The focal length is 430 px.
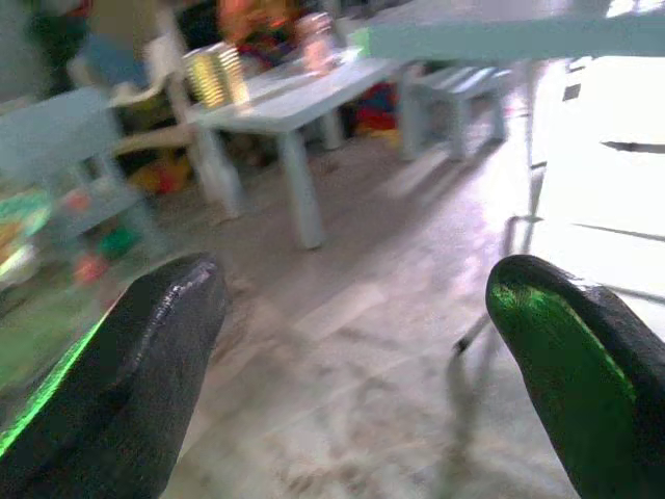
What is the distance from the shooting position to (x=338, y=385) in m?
0.993

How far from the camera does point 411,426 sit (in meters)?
0.891

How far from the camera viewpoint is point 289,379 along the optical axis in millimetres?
1025

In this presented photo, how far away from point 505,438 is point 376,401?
272mm

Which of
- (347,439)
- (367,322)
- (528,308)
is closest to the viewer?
(528,308)

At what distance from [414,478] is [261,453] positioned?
31.9 cm

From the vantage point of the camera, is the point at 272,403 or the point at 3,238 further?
the point at 3,238

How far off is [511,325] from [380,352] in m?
0.983

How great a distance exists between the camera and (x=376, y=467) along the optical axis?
2.770ft

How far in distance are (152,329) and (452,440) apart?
3.013 feet

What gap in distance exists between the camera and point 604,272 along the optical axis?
3.737 feet

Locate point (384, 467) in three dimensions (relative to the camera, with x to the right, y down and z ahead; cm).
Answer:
(9.6, 43.4, 84.2)

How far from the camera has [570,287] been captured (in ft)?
0.270

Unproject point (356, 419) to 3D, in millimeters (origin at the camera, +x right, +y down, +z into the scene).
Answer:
(43, 369, 920)

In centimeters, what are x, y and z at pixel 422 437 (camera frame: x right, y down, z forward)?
(17.7, 38.8, 87.5)

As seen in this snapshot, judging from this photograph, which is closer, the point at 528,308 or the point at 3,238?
the point at 528,308

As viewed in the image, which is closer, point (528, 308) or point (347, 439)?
point (528, 308)

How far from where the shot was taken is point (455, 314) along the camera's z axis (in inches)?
43.73

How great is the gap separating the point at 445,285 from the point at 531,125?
47.3 centimetres

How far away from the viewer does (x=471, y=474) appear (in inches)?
32.13

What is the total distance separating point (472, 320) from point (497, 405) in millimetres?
242

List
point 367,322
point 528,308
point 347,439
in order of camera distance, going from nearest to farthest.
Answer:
point 528,308 < point 347,439 < point 367,322

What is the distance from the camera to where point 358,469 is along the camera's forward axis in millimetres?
847
